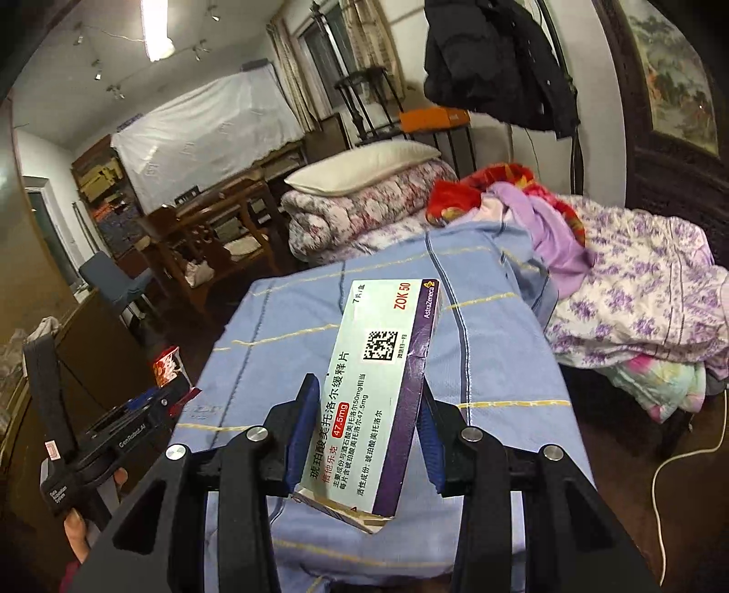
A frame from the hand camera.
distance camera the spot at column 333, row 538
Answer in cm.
I'd estimate 17.0 centimeters.
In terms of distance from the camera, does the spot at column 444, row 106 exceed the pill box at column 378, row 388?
Yep.
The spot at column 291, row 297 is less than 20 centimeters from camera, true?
Nope.
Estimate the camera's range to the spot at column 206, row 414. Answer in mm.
The depth is 327 millimeters.
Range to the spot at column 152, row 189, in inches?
Roughly 81.7 inches.
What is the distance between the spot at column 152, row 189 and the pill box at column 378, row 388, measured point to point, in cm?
Looks like 322.8 centimeters.
